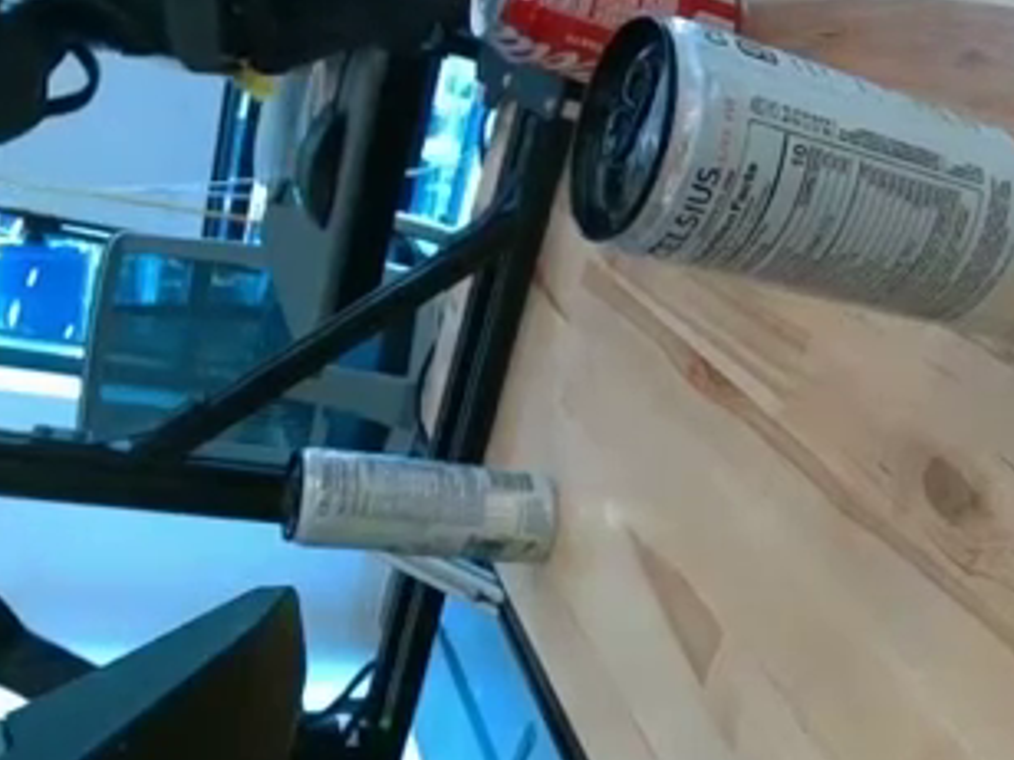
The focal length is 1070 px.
**how long is the grey can at pixel 386,505 actually, not in the image
[a] 0.247 m [b] 0.160 m**
[b] 0.160 m

**Compute the norm of the vector from the pale can at pixel 768,172 to the grey can at pixel 386,505.
[a] 0.109 m [b] 0.172 m [c] 0.273 m [d] 0.432 m**
[d] 0.432 m

**Determine the physical width of the grey can at pixel 386,505.
[a] 0.058 m [b] 0.028 m**
[a] 0.058 m

